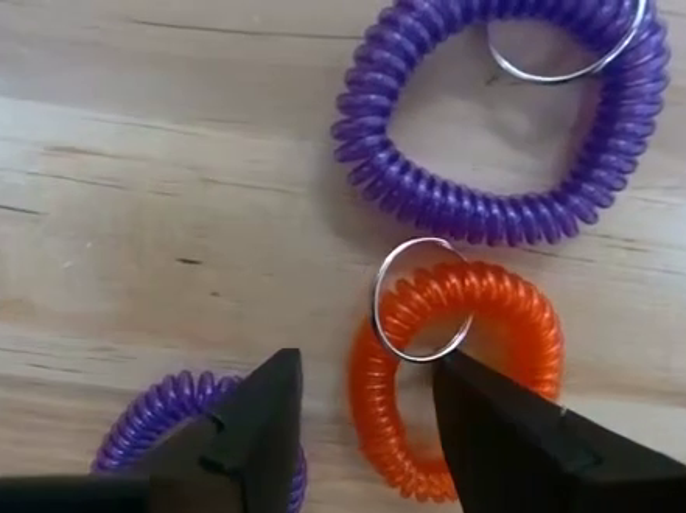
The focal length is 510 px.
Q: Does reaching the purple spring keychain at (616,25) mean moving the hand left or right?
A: Looks like right.
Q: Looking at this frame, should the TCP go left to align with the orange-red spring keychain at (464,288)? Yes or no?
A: no
